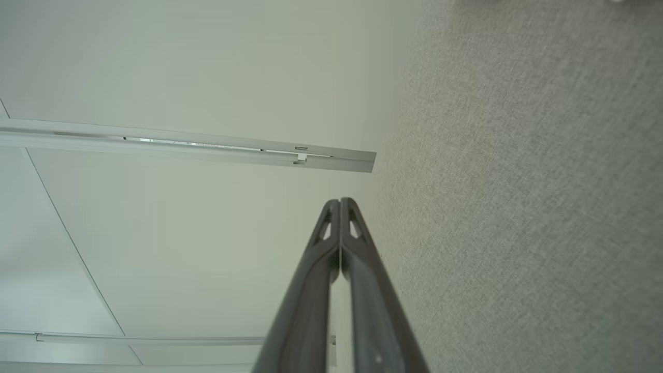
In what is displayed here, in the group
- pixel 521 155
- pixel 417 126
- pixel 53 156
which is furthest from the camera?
pixel 53 156

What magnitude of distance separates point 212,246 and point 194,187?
259 millimetres

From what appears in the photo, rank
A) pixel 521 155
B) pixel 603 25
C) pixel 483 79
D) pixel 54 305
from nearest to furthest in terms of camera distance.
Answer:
pixel 603 25 < pixel 521 155 < pixel 483 79 < pixel 54 305

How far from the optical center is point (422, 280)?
0.241 metres

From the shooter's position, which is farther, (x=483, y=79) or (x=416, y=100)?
(x=416, y=100)

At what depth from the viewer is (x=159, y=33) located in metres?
0.573

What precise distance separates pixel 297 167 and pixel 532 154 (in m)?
0.680

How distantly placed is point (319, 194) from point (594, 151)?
750mm

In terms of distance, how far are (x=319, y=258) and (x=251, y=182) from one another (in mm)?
769

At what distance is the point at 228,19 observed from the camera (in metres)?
0.568

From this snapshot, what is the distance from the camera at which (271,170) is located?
784 millimetres

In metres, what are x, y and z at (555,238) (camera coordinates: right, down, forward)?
(0.113, 0.027, 0.126)

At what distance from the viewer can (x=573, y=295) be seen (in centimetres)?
11.7

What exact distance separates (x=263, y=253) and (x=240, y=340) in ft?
2.136

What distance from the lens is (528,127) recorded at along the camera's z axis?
0.145 metres

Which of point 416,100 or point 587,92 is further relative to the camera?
point 416,100

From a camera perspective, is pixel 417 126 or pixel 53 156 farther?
pixel 53 156

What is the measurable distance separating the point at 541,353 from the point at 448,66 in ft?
0.718

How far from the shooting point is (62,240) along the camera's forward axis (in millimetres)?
860

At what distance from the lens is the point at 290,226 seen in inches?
35.79

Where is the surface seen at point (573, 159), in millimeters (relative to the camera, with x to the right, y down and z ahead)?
(117, -13, 120)

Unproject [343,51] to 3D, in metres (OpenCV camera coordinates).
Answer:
(0.027, -0.325, 0.618)

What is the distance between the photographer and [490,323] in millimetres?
162
